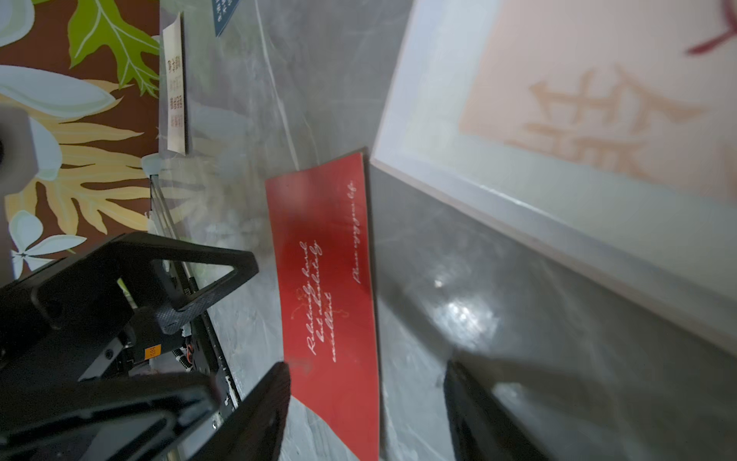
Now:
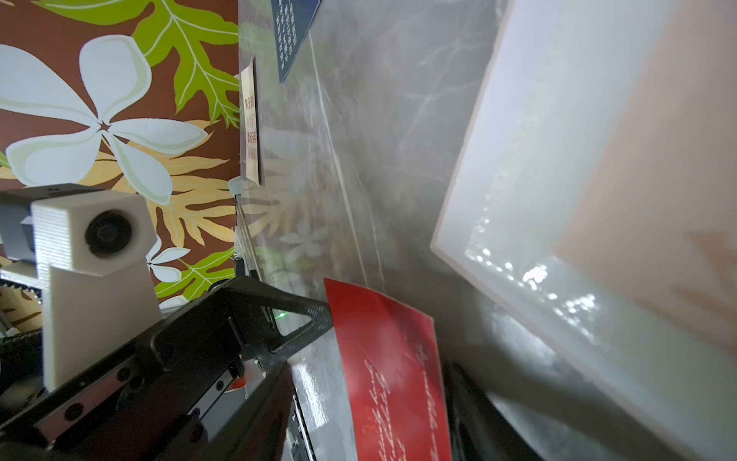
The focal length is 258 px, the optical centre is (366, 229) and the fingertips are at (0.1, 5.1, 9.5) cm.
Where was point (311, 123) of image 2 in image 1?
[252, 74]
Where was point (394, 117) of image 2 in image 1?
[338, 55]
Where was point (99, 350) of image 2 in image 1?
out of view
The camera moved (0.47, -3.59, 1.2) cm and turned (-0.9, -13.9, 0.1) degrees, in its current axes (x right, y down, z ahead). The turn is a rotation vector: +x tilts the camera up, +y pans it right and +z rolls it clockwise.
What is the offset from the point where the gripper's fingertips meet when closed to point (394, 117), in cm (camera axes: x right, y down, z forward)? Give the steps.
Same point in image 1: (338, 55)
Lens distortion: small, but non-square pixels can throw off triangulation
Depth ≈ 11.0 cm
Right of the camera ≈ 1.2 cm
Down from the camera ≈ -4.4 cm
Offset = (right, down, depth) - fingertips = (1.2, -4.4, 11.0) - (0.1, 5.1, 9.5) = (1.1, -9.5, 1.5) cm
Would the fingertips close on that exact spot? no
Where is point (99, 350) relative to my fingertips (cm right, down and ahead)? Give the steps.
Same point in image 1: out of view, so can't triangulate
Depth ≈ 13.0 cm
Right of the camera ≈ -13.5 cm
Down from the camera ≈ 5.7 cm
Offset = (right, down, depth) - fingertips = (-13.5, 5.7, 13.0) - (0.1, 5.1, 9.5) = (-13.6, 0.6, 3.5) cm
Would the fingertips close on that exact spot? no
